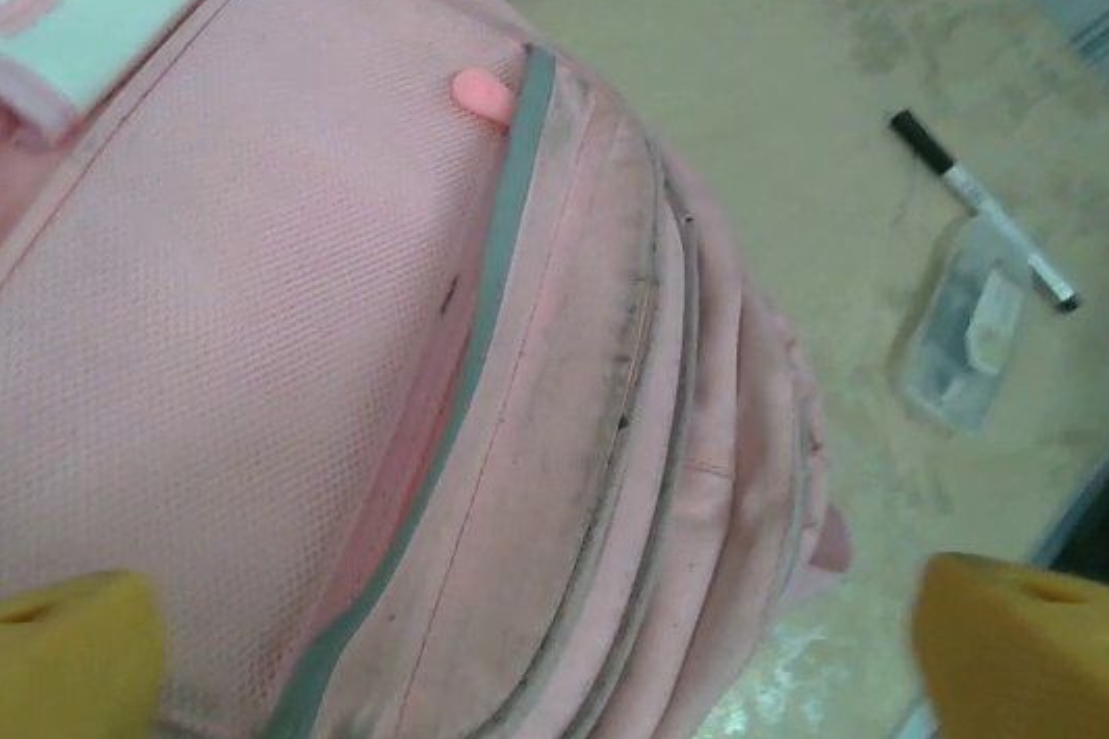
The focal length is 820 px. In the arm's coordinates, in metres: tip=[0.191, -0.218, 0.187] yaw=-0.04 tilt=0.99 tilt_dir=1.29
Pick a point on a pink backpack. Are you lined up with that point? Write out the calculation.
Pink backpack: at (290, 296)
Where the gripper would land if it went straight down: (384, 665)
Error right in the picture ≈ -0.031 m
Error up in the picture ≈ 0.078 m
Picture right, in the arm's axes = (cos(yaw), sin(yaw)) = (cos(-0.04), sin(-0.04)) = (0.999, -0.040)
Picture up, in the arm's axes = (-sin(yaw), cos(yaw)) = (0.040, 0.999)
Move = error right × picture right + error up × picture up = -0.031 × (0.999, -0.040) + 0.078 × (0.040, 0.999) = (-0.028, 0.079) m
Goal = tip + move = (0.191, -0.218) + (-0.028, 0.079) = (0.163, -0.139) m
Length of the move = √((-0.028)² + 0.079²) = 0.084 m
Lined up (within 0.02 m)? 0.084 ≥ 0.02, so no
